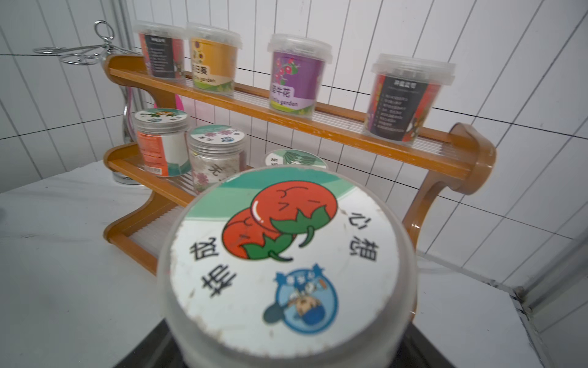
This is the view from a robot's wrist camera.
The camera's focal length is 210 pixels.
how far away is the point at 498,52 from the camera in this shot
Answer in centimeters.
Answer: Its depth is about 32.9 cm.
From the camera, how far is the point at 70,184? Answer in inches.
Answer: It's roughly 21.2 in from the lens.
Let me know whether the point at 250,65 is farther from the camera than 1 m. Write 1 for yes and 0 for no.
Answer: 0
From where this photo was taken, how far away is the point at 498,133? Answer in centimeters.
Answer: That's 36.6 cm.
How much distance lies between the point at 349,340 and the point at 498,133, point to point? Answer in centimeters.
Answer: Just about 50.0 cm.
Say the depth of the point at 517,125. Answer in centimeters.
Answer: About 35.1 cm.
